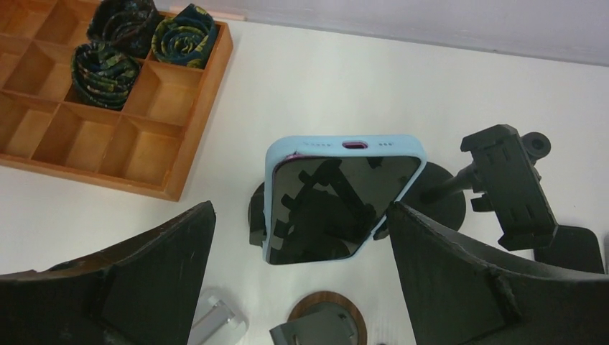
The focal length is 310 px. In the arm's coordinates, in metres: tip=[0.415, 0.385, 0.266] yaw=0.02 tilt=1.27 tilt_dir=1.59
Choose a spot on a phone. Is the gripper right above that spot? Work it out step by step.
Phone: at (337, 177)
Going straight down, the gripper lands at: (299, 219)
Offset right in the picture ≈ 0.017 m
Offset up in the picture ≈ 0.012 m
Picture right, in the arm's axes = (cos(yaw), sin(yaw)) = (cos(0.02), sin(0.02)) = (1.000, 0.020)
Picture up, in the arm's axes = (-sin(yaw), cos(yaw)) = (-0.020, 1.000)
Move = offset right · picture right + offset up · picture up = 0.017 · (1.000, 0.020) + 0.012 · (-0.020, 1.000) = (0.017, 0.012) m
New position = tip + move = (0.415, 0.385) + (0.017, 0.012) = (0.432, 0.397) m
Length of the move = √(0.017² + 0.012²) = 0.021 m
Lined up (within 0.02 m)? 0.021 ≥ 0.02, so no
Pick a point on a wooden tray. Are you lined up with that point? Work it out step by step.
Wooden tray: at (126, 150)
Going straight down, the gripper lands at: (299, 219)
Offset right in the picture ≈ -0.234 m
Offset up in the picture ≈ 0.143 m
Picture right, in the arm's axes = (cos(yaw), sin(yaw)) = (cos(0.02), sin(0.02)) = (1.000, 0.020)
Picture up, in the arm's axes = (-sin(yaw), cos(yaw)) = (-0.020, 1.000)
Move = offset right · picture right + offset up · picture up = -0.234 · (1.000, 0.020) + 0.143 · (-0.020, 1.000) = (-0.237, 0.138) m
New position = tip + move = (0.415, 0.385) + (-0.237, 0.138) = (0.178, 0.523) m
Length of the move = √((-0.237)² + 0.138²) = 0.274 m
Lined up (within 0.02 m)? 0.274 ≥ 0.02, so no
